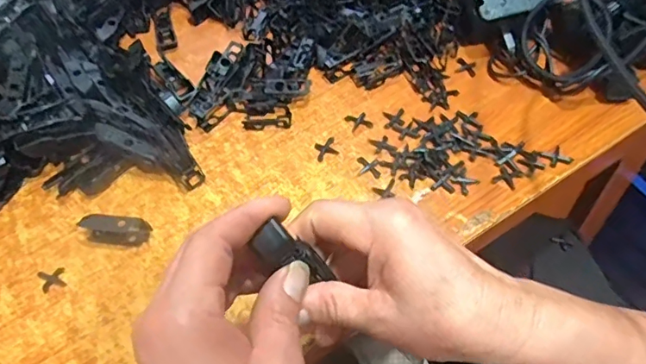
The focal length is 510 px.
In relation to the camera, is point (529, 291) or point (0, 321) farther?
point (0, 321)

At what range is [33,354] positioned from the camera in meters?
0.329

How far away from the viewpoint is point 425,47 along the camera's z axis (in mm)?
454

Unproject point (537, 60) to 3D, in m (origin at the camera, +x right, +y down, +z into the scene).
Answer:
(0.186, -0.105, 0.440)

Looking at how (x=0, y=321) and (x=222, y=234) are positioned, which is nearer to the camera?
(x=222, y=234)

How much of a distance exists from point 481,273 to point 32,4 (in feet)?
1.635

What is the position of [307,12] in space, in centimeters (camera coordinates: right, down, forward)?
(-1.5, -16.2, 48.8)

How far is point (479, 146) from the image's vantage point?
0.400 metres

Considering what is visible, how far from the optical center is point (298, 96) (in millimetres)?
448

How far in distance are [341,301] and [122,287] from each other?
176mm

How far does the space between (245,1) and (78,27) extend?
16.4 centimetres

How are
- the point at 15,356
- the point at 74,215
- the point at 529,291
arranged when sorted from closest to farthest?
1. the point at 529,291
2. the point at 15,356
3. the point at 74,215

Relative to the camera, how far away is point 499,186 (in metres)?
0.375

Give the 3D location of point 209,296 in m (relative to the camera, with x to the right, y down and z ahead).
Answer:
(-0.046, 0.046, 0.205)

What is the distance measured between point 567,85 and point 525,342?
0.255 m

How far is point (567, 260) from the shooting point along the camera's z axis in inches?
18.42

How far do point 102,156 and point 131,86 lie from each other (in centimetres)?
6.9

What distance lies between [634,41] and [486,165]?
0.149m

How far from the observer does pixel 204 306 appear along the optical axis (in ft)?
0.664

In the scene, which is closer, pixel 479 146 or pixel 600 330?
pixel 600 330

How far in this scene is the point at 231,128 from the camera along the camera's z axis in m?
0.433

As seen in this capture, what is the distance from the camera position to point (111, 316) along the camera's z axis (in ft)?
1.113

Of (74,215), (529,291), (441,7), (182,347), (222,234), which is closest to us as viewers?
(182,347)
